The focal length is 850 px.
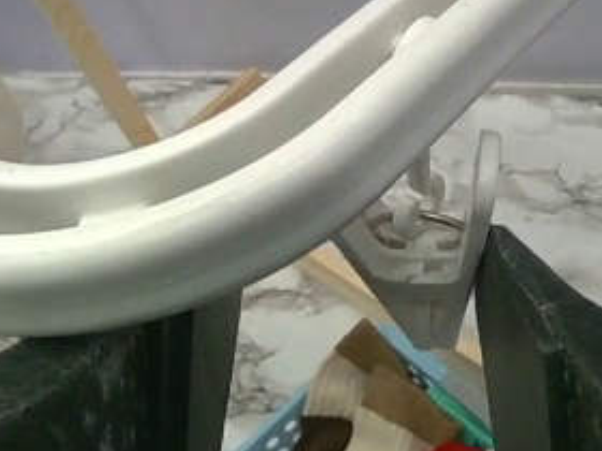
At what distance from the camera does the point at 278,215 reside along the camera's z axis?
97mm

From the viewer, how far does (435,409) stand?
514mm

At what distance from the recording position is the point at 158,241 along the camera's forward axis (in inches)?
3.74

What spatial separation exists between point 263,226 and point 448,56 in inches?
1.33

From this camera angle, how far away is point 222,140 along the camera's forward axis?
10.4 cm

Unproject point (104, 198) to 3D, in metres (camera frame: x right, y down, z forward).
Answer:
(-0.023, -0.003, 0.104)

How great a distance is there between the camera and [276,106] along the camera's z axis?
107 mm

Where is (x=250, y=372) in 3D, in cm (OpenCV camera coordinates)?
(-3.7, 11.1, 66.6)

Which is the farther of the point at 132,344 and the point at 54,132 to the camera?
the point at 54,132

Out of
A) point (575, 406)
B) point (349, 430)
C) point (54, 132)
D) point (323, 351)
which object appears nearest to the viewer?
point (575, 406)

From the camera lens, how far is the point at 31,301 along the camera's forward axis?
0.318 feet

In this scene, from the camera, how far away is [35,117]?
0.965 m

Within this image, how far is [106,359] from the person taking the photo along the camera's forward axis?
91 millimetres

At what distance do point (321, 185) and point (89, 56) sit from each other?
65.8 cm

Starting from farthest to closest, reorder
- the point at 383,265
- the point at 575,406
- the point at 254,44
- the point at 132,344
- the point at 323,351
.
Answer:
the point at 254,44, the point at 323,351, the point at 383,265, the point at 132,344, the point at 575,406

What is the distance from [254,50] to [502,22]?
0.770 m

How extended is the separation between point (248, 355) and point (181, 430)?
57.3 cm

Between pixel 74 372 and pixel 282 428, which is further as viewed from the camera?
pixel 282 428

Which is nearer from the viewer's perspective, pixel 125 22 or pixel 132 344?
pixel 132 344

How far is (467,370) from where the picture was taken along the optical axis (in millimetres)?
558

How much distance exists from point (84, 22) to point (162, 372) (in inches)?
25.35

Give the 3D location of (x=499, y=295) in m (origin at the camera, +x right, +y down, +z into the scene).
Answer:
(0.027, 0.009, 0.115)

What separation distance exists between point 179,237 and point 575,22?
2.177 ft
